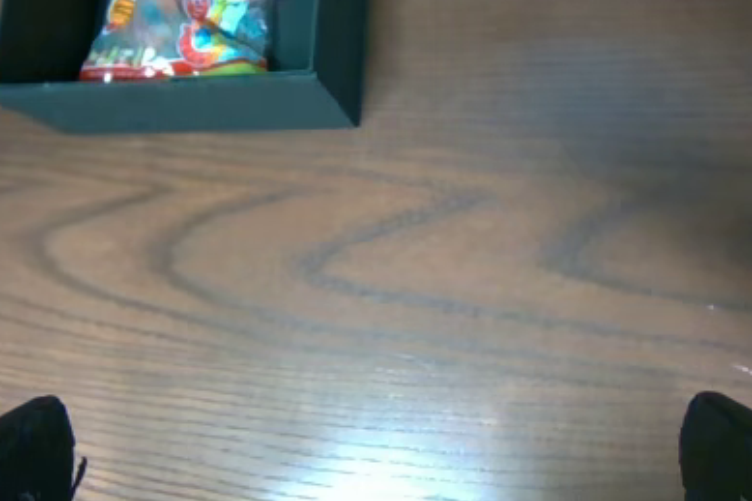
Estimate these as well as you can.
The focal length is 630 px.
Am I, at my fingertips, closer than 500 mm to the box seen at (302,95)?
Yes
